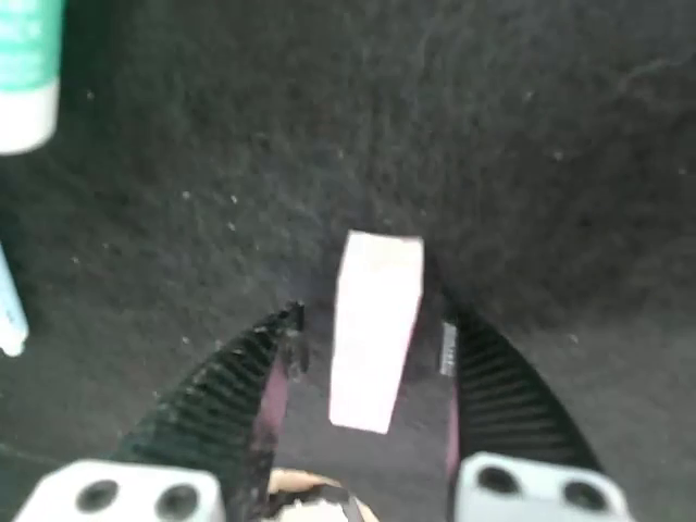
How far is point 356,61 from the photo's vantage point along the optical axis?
86 millimetres

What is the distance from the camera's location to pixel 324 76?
8.9 cm

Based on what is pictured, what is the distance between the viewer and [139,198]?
117 mm

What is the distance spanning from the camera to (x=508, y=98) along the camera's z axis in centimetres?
8.7

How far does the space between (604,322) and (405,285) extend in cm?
5.3

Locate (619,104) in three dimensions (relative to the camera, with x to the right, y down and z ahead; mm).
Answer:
(47, -26, 84)

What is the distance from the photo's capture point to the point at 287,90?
92 millimetres

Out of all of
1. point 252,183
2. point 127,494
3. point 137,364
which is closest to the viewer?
point 127,494

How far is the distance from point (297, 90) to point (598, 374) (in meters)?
0.109

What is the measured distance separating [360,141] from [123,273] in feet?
0.263

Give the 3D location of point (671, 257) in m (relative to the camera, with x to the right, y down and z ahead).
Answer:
(0.069, 0.000, 0.103)

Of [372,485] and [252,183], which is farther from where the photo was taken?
[372,485]

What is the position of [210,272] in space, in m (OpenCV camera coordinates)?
(-0.035, 0.004, 0.131)

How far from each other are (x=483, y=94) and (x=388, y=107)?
1.7cm

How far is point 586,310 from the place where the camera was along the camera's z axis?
0.119 meters

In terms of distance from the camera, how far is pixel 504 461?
0.080m

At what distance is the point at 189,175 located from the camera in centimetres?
11.0

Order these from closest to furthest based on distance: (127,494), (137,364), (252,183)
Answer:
(127,494) → (252,183) → (137,364)

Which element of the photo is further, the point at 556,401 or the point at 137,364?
the point at 137,364

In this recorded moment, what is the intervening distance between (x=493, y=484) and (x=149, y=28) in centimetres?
9.7

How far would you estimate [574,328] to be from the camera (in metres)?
0.124

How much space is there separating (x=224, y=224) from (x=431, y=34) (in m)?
0.064

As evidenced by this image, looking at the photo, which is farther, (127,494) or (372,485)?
(372,485)
